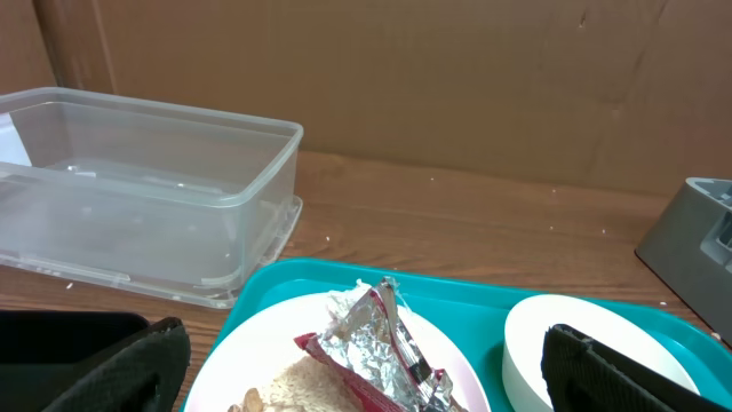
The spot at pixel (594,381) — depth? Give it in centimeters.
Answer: It's roughly 7.5 centimeters from the lens.
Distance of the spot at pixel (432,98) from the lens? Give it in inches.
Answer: 22.2 inches, roughly.
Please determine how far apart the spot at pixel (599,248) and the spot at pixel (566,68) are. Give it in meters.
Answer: Roughly 0.262 meters.
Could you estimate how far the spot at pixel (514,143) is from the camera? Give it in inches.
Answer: I'd estimate 23.3 inches.
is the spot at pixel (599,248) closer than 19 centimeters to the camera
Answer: No
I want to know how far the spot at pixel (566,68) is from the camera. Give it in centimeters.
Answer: Estimated at 53.1 centimeters.
